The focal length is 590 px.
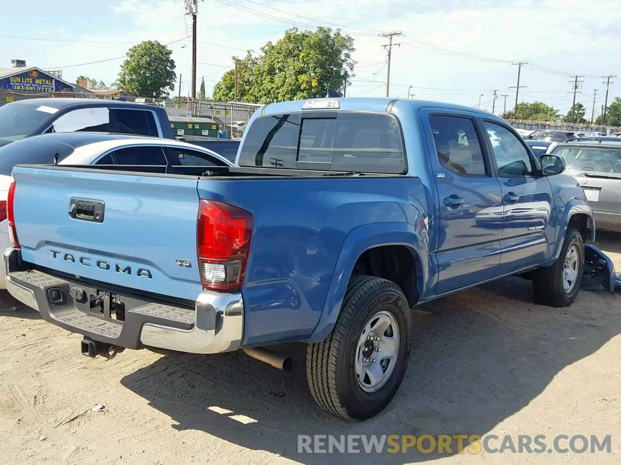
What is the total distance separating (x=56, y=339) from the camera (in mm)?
4739

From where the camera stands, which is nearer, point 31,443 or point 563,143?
point 31,443

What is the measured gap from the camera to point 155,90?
209 ft

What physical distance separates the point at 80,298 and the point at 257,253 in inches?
47.1

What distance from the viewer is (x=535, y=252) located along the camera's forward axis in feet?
18.0

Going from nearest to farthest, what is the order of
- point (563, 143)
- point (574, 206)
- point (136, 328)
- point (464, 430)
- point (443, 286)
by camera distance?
1. point (136, 328)
2. point (464, 430)
3. point (443, 286)
4. point (574, 206)
5. point (563, 143)

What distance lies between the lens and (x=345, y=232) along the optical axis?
10.9 feet

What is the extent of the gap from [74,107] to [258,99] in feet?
142

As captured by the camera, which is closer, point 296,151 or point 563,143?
point 296,151

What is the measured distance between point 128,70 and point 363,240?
214 feet

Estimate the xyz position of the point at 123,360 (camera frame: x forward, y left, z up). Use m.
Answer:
(4.40, 1.40, -0.96)

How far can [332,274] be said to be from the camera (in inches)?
127

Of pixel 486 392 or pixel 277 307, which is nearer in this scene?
pixel 277 307

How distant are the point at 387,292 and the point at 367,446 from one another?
2.98 feet

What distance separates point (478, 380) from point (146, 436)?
2.38m

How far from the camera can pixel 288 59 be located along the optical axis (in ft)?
148

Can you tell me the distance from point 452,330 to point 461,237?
1.29 metres

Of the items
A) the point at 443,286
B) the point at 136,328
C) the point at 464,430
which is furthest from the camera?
the point at 443,286

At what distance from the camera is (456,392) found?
413 cm

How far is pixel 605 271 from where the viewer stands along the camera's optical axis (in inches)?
272

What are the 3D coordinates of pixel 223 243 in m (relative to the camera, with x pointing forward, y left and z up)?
(2.77, 0.41, -0.05)

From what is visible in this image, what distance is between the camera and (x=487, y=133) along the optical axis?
16.4ft

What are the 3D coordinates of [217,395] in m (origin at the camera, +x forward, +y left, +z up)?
(3.91, 0.62, -1.08)
